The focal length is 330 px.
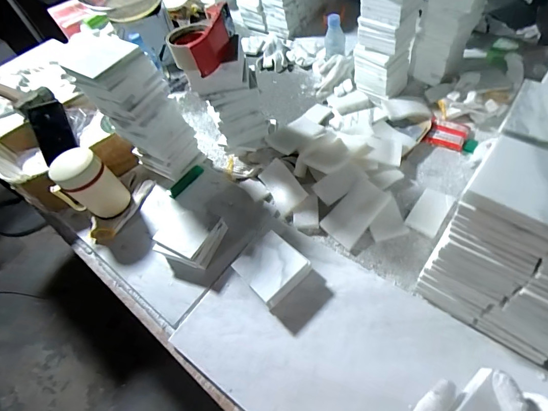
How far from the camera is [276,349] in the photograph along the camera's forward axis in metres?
0.56

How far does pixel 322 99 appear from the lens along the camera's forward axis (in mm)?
882

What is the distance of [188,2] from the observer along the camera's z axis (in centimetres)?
119.4

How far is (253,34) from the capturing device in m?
1.11

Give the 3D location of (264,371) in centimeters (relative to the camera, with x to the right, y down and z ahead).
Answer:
(-1.4, 27.1, 54.2)

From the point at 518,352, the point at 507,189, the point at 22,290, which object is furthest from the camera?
the point at 22,290

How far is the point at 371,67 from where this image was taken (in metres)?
0.80

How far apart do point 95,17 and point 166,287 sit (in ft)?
2.86

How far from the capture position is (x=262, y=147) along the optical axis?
788mm

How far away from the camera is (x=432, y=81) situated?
32.70 inches

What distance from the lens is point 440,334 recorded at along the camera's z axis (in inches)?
20.39

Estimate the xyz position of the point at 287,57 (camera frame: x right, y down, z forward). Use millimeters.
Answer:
(43, -448, 1001)

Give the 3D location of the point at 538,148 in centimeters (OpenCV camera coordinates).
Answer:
(30.1, -6.5, 34.8)

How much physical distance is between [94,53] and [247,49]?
503mm

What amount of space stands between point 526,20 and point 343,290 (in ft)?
3.62

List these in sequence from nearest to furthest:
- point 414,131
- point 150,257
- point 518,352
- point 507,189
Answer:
point 507,189
point 518,352
point 150,257
point 414,131

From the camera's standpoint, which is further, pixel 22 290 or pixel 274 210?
pixel 22 290

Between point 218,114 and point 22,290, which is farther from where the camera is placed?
point 22,290

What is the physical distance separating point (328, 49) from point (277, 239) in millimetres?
583

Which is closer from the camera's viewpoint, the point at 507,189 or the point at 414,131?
the point at 507,189

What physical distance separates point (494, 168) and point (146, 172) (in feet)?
2.37

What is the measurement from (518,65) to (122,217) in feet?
3.22

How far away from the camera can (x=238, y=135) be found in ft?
2.50
